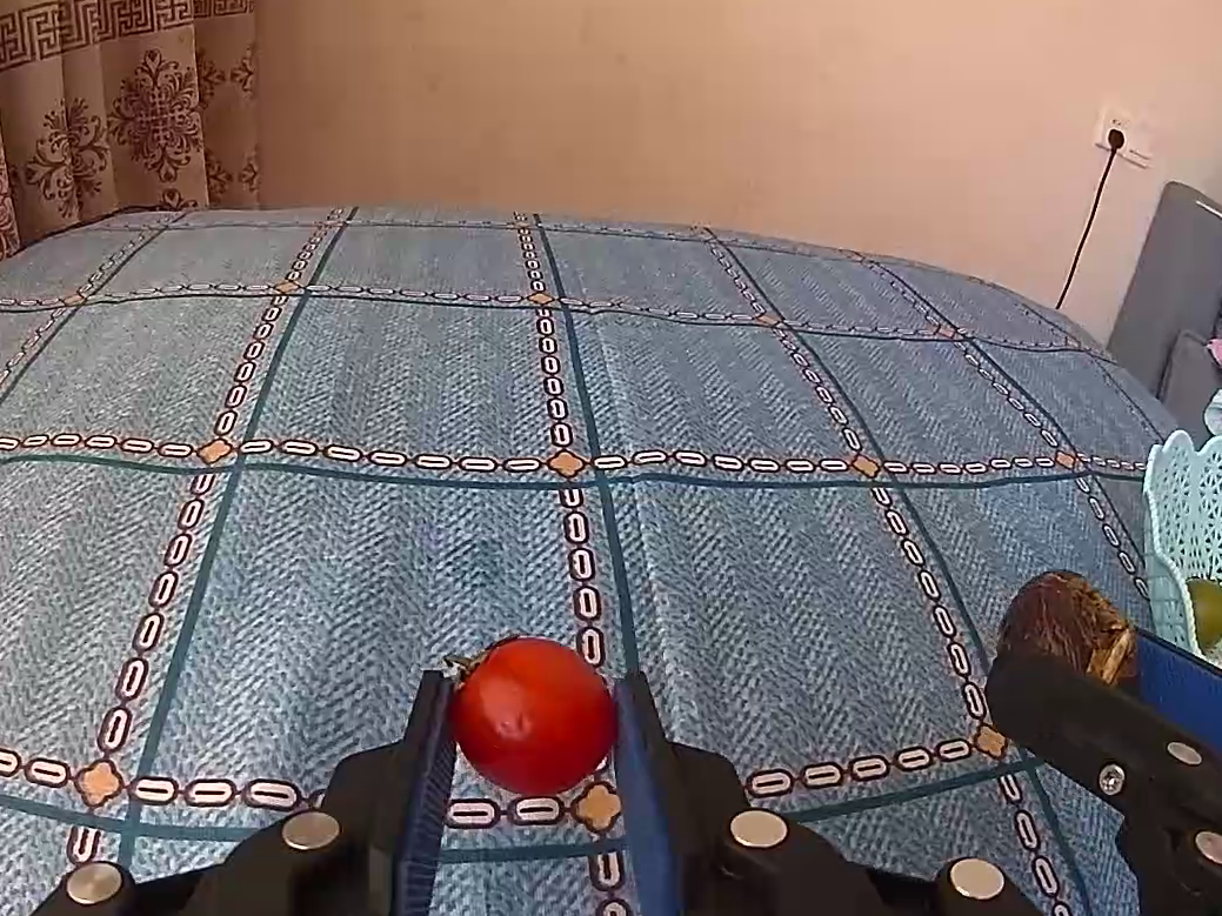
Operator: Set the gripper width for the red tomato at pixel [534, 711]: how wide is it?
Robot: Close to 2.6 cm.
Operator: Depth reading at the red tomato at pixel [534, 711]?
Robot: Close to 11.0 cm.
